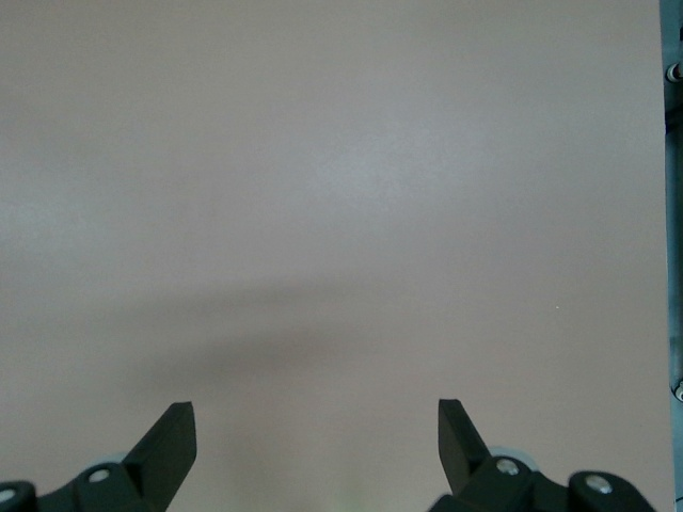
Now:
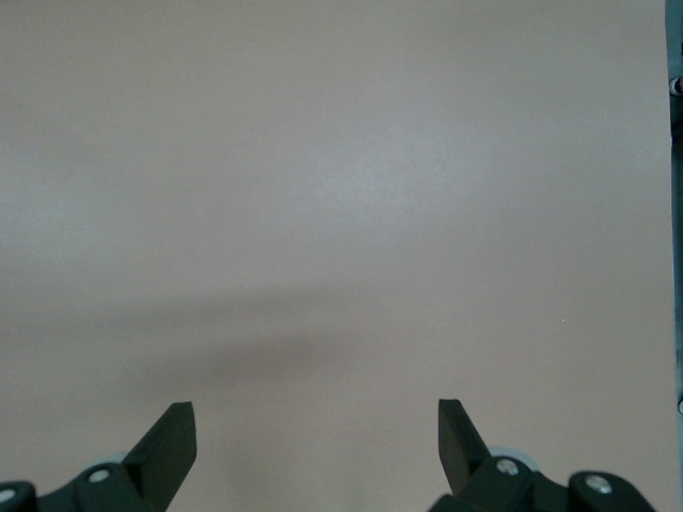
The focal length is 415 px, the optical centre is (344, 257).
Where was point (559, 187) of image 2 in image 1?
[554, 175]
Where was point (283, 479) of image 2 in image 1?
[282, 471]
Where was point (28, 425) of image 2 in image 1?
[26, 421]
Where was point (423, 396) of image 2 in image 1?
[421, 389]
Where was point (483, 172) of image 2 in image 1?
[478, 161]
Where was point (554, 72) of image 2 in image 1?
[547, 59]
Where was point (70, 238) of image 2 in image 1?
[64, 233]
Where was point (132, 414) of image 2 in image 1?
[130, 408]
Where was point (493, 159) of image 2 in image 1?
[487, 148]
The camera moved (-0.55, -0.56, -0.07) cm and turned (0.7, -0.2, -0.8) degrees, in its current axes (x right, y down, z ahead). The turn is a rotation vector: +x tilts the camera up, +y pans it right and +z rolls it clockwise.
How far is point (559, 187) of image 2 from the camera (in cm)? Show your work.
Same point in image 1: (554, 175)
Lens distortion: small
Without the rotation = (554, 175) rotated by (-0.7, 0.2, 0.8) degrees = (556, 183)
Shift in y = 183 - 187 = -4 px, too small to triangulate
Depth by eye ~ 64.8 cm
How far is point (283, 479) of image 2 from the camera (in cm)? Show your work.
Same point in image 1: (282, 471)
Lens distortion: small
Without the rotation = (282, 471) rotated by (-0.7, 0.2, 0.8) degrees = (280, 476)
Shift in x = 280 - 283 = -3 px, too small to triangulate
Depth by eye ~ 67.6 cm
